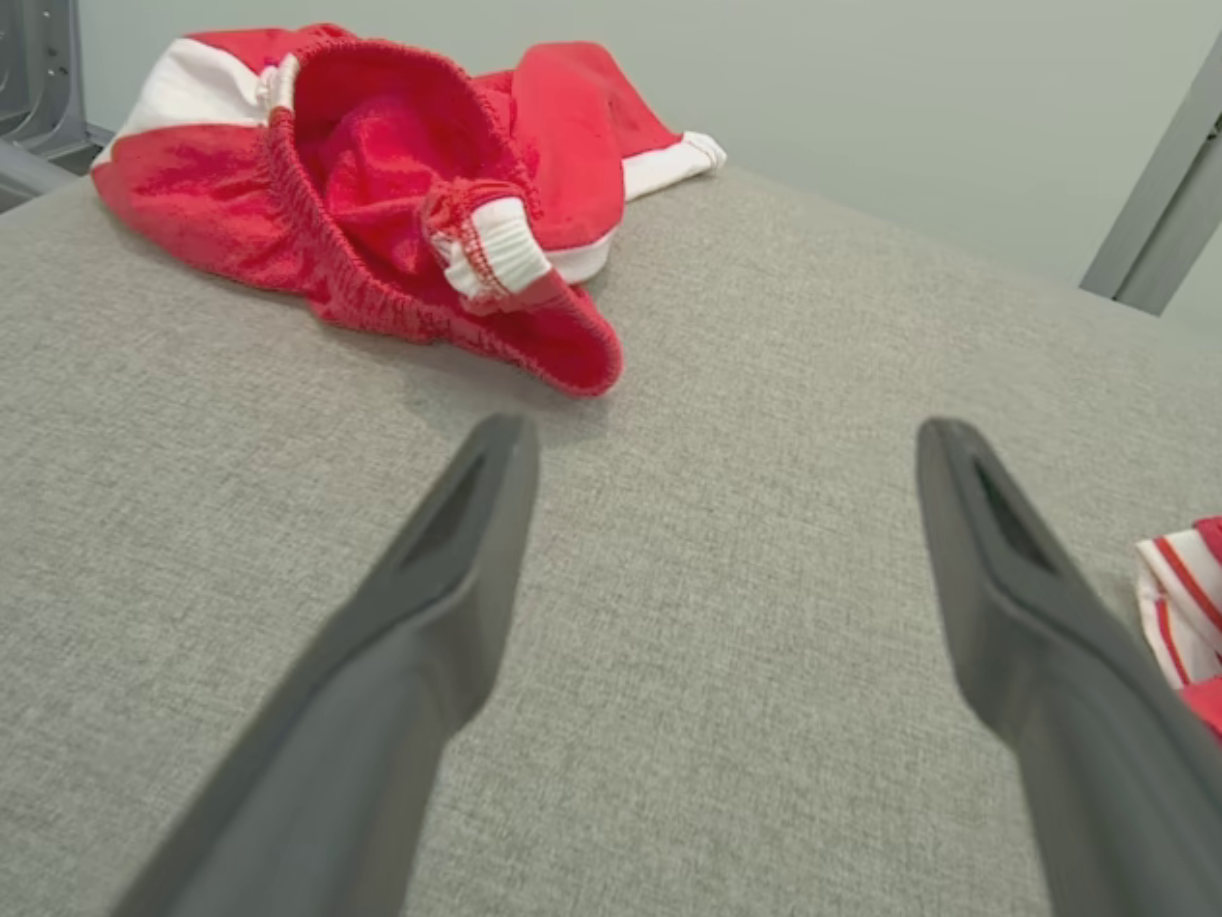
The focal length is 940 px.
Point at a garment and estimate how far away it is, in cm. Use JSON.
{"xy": [392, 188], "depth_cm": 31.4}
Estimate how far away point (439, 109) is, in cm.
32.3
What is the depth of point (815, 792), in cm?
21.1
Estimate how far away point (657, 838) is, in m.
0.20
